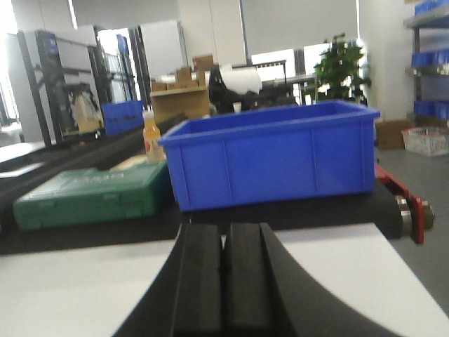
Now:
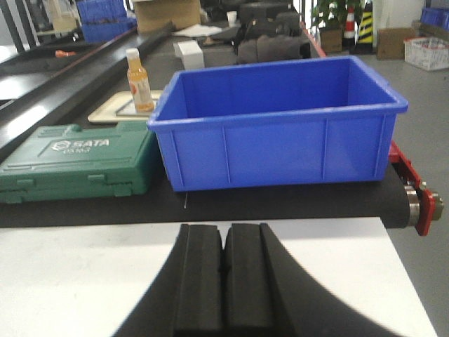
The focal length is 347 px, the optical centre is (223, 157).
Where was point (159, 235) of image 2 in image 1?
[165, 247]
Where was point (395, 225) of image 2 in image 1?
[390, 231]
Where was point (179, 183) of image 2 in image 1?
[186, 200]
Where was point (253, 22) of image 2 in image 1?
[255, 104]
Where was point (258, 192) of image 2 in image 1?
[258, 207]
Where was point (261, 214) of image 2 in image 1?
hidden
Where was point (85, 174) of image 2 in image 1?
[101, 195]
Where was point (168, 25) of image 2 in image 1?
[180, 115]
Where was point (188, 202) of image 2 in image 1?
[193, 220]
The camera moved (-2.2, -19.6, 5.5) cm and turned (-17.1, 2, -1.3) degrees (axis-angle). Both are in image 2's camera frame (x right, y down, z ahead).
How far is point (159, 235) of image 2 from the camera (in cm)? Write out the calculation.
Same point in image 1: (165, 247)
Lens distortion: small
With the camera's turn undone = (165, 247) rotated by (17.1, -2, 1.3) degrees = (154, 140)
Disparity in y = 140 − 235 = -95 px
Pixels from centre = 140 − 157 = -17 px
Depth = (focal length × move down − pixels from centre × move ahead) / disparity = (347 × (-19.6) − (-17) × 5.5) / (-95) = (-6801.2 − (-93.5)) / (-95) = -6707.7 / (-95) = 70.6 cm
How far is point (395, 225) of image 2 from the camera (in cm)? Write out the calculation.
Same point in image 1: (390, 231)
Lens distortion: small
With the camera's turn undone = (390, 231) rotated by (17.1, -2, 1.3) degrees = (372, 129)
Disparity in y = 129 − 225 = -96 px
Pixels from centre = 129 − 157 = -28 px
Depth = (focal length × move down − pixels from centre × move ahead) / disparity = (347 × (-19.6) − (-28) × 5.5) / (-96) = (-6801.2 − (-154)) / (-96) = -6647.2 / (-96) = 69.2 cm
